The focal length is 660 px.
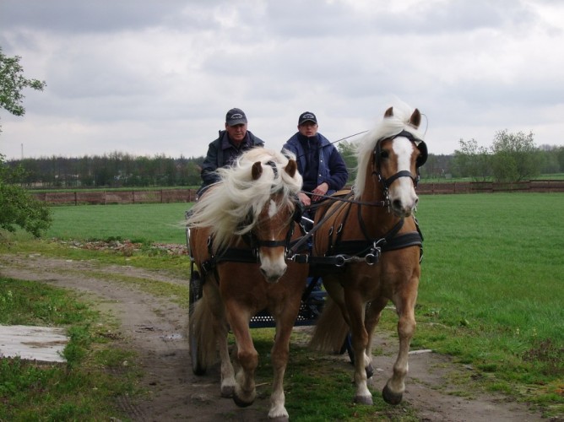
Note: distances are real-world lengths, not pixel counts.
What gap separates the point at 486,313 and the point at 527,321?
2.11ft

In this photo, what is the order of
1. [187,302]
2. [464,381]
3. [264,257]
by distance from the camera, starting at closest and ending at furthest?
1. [264,257]
2. [464,381]
3. [187,302]

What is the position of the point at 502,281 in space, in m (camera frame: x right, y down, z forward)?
(4.00, 1.28, 11.89)

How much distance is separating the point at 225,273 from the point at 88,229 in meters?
22.0

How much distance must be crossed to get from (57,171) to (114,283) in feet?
204

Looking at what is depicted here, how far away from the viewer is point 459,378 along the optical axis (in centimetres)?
603

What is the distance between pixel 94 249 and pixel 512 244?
39.5 feet

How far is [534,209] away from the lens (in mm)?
35094

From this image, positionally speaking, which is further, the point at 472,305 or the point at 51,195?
the point at 51,195

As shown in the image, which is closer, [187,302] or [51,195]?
[187,302]

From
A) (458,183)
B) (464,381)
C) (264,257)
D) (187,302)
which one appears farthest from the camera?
(458,183)

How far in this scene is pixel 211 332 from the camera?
621 cm

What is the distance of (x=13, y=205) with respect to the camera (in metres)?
11.2

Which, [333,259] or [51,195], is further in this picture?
[51,195]

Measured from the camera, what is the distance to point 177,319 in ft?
29.9

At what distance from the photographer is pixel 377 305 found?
234 inches

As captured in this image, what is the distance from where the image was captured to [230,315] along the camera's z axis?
5.02 m

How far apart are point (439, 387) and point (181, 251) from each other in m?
11.7

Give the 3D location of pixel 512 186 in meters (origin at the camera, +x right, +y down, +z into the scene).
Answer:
(23.10, -2.49, 65.62)

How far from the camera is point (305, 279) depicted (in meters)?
5.23

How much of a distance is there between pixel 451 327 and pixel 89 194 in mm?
49364

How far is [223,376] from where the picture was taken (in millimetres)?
5805

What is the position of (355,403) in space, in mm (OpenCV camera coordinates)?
(594, 1570, 5340)
